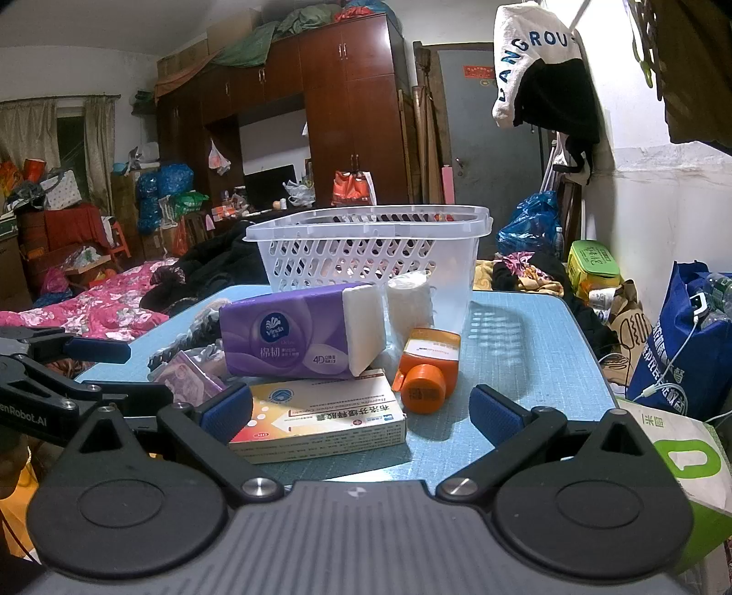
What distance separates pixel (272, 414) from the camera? 23.2 cm.
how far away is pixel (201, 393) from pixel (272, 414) 6.3 cm.
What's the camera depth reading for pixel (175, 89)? 270.9 cm.
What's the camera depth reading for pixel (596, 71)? 87.5 cm.
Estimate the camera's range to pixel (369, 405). 23.5 cm.
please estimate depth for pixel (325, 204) 275.6 cm.
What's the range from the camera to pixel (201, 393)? 24.1 cm.
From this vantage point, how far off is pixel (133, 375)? 34.2 cm.
